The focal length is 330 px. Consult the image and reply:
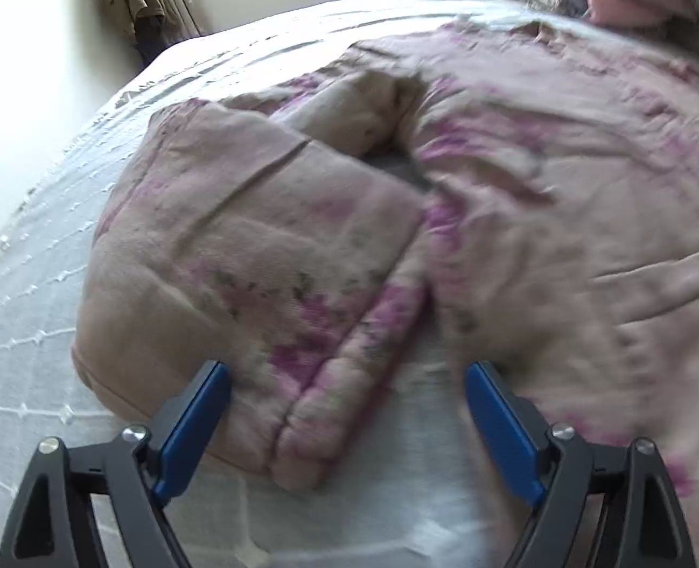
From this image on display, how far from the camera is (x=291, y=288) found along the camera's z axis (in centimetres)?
12.2

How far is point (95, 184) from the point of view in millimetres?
322

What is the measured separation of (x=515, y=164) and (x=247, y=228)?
0.125 m

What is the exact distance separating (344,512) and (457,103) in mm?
212

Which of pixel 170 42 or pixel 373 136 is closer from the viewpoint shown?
pixel 373 136

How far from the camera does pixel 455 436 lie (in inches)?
4.38

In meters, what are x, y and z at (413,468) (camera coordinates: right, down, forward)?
(0.024, 0.068, 0.108)

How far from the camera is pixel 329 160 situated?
0.149 meters

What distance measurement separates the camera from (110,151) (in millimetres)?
381

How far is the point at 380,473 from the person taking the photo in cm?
10.9

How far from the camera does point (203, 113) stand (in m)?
0.154

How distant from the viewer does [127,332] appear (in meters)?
0.105

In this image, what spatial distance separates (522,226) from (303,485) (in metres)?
0.127

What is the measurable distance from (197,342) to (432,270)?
9.3cm

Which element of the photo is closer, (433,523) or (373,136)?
(433,523)

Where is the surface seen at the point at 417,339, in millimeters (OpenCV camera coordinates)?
(29, 23, 137)

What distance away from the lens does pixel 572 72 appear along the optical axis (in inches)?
9.15

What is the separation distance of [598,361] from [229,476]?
0.482 ft

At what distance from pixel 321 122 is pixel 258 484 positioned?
189 mm

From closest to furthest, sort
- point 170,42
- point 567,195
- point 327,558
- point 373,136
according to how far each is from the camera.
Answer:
1. point 327,558
2. point 567,195
3. point 373,136
4. point 170,42

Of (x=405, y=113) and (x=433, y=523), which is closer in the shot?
(x=433, y=523)

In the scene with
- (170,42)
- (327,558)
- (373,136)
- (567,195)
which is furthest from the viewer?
(170,42)

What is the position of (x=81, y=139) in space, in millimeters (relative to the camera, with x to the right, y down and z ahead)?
(-624, -335, 529)
